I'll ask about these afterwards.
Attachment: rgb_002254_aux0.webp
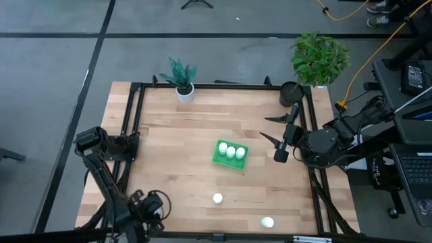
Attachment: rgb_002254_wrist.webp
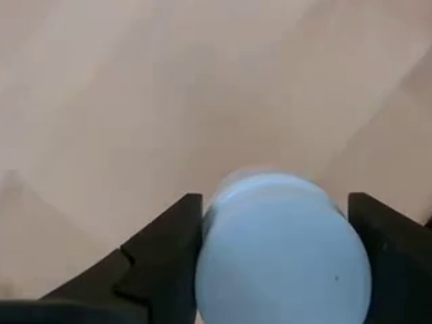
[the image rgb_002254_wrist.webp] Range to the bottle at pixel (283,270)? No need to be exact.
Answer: 91 millimeters.
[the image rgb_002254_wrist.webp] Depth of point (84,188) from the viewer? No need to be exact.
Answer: 175 millimeters.
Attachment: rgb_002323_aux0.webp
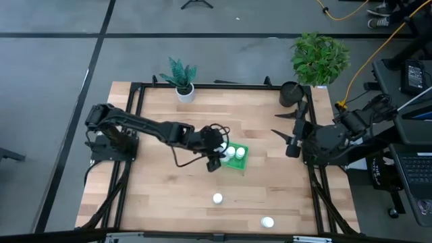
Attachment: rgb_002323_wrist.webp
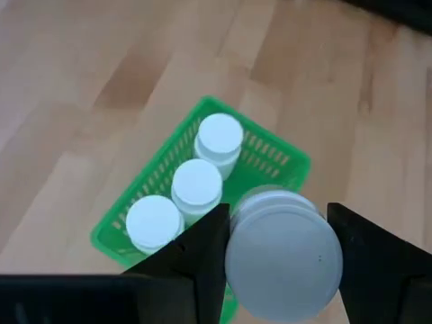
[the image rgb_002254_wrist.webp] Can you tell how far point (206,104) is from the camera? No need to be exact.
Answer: 173 millimeters.
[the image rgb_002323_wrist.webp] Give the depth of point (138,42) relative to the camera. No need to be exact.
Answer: 351 millimeters.
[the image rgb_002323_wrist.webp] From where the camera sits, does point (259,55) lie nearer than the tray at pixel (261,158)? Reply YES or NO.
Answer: NO.
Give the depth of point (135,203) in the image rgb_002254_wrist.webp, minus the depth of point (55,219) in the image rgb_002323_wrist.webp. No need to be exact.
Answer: -88 millimeters.
